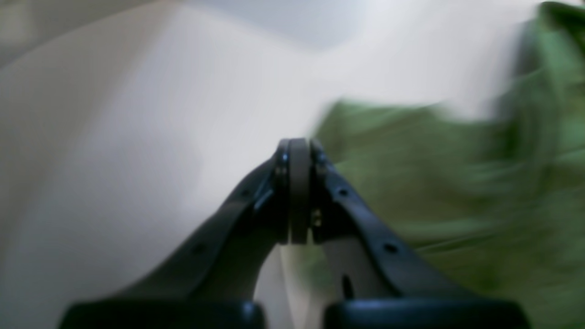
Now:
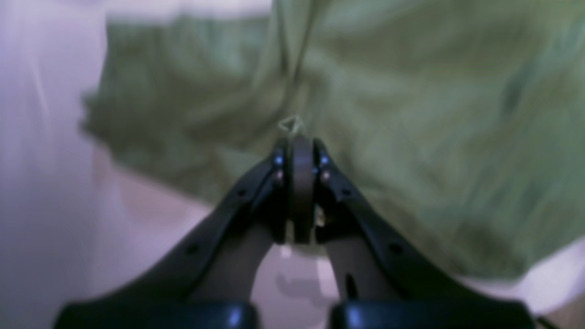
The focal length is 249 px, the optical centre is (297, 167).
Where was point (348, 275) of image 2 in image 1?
on the gripper
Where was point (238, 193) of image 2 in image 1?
on the gripper
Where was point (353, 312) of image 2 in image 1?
on the gripper
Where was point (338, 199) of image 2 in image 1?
on the gripper
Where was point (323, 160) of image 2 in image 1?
on the gripper
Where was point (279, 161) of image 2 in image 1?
on the gripper
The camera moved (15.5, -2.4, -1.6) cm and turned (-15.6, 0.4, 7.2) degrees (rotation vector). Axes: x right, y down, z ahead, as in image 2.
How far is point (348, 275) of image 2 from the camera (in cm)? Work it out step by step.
Same point in image 1: it moves with the camera, so can't triangulate
Depth by eye ≈ 7.9 cm
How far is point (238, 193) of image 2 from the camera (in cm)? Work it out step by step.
Same point in image 1: it moves with the camera, so can't triangulate
Depth by eye ≈ 8.4 cm
